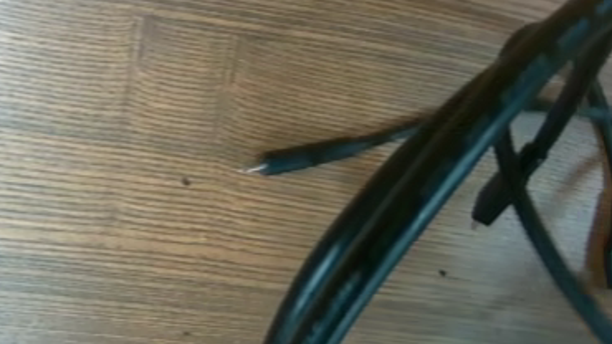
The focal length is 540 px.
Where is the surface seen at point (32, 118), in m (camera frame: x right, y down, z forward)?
(-0.105, -0.021, 0.199)

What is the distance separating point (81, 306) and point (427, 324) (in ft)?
0.522

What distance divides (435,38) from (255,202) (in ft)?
0.326

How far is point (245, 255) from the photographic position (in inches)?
9.01

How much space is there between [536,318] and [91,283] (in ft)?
0.697

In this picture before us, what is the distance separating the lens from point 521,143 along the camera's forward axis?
0.822 feet

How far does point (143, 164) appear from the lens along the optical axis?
21.2cm

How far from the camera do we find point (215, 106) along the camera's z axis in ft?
0.703

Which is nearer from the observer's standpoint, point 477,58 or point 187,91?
point 187,91

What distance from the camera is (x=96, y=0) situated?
197mm

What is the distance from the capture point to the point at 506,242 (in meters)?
0.256

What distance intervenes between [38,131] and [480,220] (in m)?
0.192

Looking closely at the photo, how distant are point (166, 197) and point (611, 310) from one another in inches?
8.98

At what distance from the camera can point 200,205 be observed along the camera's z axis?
0.221 m

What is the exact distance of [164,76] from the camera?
0.208 meters

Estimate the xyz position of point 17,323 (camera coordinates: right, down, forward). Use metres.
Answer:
(-0.122, 0.064, 0.212)

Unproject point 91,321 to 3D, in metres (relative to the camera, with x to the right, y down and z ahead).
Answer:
(-0.092, 0.064, 0.219)

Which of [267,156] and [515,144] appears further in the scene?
[515,144]

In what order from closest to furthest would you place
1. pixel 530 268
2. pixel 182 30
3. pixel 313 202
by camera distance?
pixel 182 30 → pixel 313 202 → pixel 530 268

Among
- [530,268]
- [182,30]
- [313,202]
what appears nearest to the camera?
[182,30]

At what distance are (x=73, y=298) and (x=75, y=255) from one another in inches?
0.77

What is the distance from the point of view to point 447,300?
0.256 m

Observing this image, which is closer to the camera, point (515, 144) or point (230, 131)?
point (230, 131)
